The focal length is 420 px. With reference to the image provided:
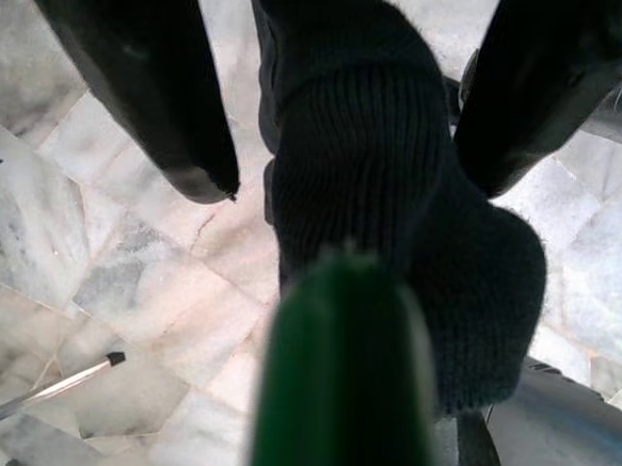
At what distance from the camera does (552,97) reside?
6.9 centimetres

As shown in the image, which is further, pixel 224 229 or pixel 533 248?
pixel 224 229

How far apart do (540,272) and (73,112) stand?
88.0cm

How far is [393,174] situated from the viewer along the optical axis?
2.47 inches

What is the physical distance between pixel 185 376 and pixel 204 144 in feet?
3.080

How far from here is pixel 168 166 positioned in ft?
0.257

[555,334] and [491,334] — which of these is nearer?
[491,334]

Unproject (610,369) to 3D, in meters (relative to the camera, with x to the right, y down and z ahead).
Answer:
(0.619, 0.282, 0.876)

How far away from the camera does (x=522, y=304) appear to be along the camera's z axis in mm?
69

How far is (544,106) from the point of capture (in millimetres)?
71

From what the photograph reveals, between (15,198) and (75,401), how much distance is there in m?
0.463

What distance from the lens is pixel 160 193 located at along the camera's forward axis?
808 millimetres

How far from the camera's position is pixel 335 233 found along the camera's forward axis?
2.46 inches

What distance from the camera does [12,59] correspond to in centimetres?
76.0

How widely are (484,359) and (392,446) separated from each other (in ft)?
0.067

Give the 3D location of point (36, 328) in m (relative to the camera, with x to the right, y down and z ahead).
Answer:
(-0.585, 0.205, 0.893)

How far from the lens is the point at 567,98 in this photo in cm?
6.8

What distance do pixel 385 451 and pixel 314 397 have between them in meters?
0.012

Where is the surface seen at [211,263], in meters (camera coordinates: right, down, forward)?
(-0.197, 0.062, 0.845)
